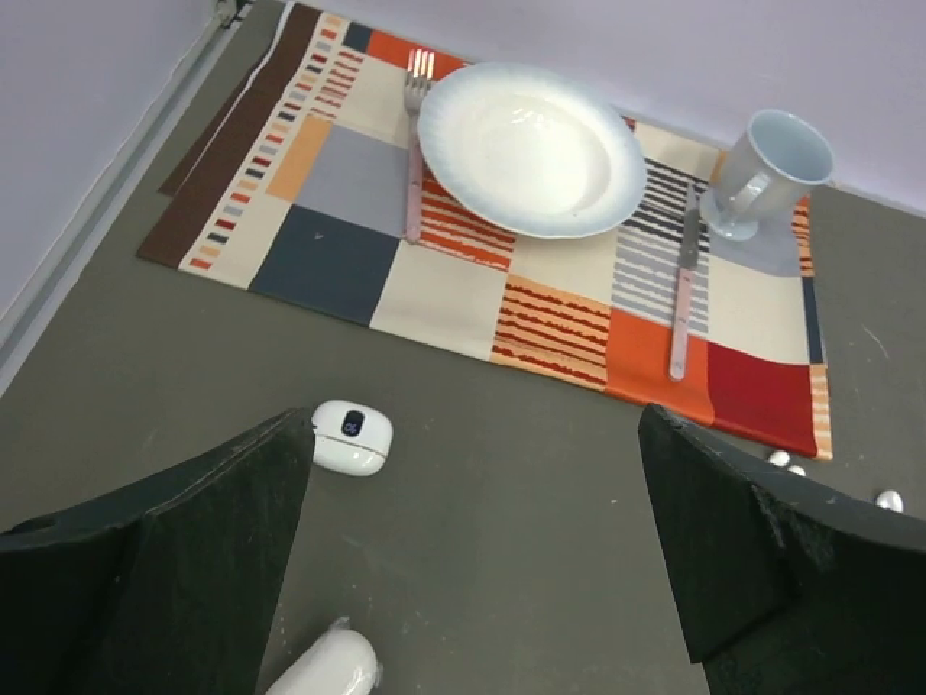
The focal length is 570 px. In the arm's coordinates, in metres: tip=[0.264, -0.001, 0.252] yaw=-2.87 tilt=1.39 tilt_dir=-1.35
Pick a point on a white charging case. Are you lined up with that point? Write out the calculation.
White charging case: pixel (352, 430)
Spot straight below the gripper: (387, 564)
Gap right in the image ≈ -0.030 m
Gap up in the image ≈ 0.075 m
Image right, in the arm's axes = (cos(yaw), sin(yaw)) = (cos(-2.87), sin(-2.87)) = (-0.963, -0.268)
Image up, in the arm's axes = (-sin(yaw), cos(yaw)) = (0.268, -0.963)
Move = gap right · image right + gap up · image up = -0.030 · (-0.963, -0.268) + 0.075 · (0.268, -0.963) = (0.049, -0.064) m
Goal = tip + move = (0.264, -0.001) + (0.049, -0.064) = (0.313, -0.065) m
Length of the move = √(0.049² + (-0.064)²) = 0.081 m
Lined up (within 0.02 m)? 0.081 ≥ 0.02, so no
